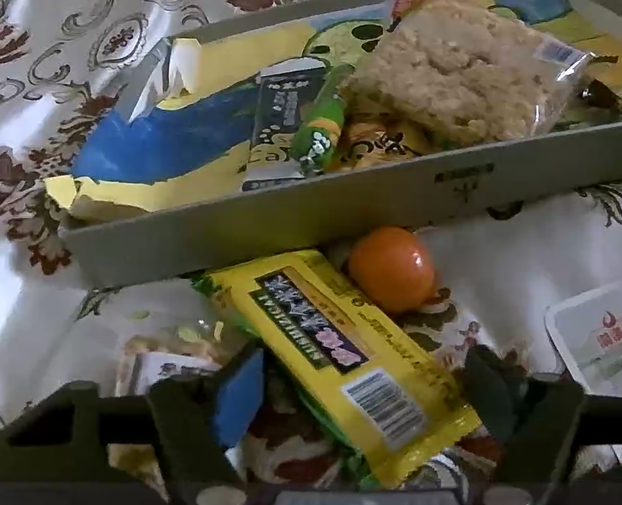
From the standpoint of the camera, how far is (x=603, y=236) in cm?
18.2

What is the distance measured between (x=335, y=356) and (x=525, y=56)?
16.2 cm

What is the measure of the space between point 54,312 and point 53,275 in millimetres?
25

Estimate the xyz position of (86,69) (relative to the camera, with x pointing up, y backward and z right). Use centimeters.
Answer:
(16.4, -39.2, -21.0)

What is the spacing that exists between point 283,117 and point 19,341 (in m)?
0.182

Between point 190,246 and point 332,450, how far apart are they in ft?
0.322

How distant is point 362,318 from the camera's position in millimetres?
171

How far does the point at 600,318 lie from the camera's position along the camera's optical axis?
0.160 meters

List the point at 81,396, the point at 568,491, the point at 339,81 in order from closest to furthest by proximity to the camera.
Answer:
the point at 568,491, the point at 81,396, the point at 339,81

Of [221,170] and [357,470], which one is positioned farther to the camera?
[221,170]

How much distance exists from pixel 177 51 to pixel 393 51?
20.6cm

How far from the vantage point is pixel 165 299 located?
20.0 cm

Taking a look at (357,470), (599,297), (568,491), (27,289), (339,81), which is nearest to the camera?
(568,491)

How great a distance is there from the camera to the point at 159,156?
10.81 inches

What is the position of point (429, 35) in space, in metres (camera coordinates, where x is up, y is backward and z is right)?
(0.111, -0.225, 0.058)

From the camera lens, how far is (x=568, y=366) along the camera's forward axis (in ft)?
0.498

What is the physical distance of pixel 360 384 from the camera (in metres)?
0.148

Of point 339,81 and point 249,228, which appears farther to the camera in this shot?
point 339,81

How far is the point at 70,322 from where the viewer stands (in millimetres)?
193

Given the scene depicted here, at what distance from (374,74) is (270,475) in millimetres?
184

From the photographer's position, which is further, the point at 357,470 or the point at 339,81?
the point at 339,81

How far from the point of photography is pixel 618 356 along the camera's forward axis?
148 millimetres

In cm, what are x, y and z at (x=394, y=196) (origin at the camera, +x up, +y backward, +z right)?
(2.2, -18.5, 3.2)
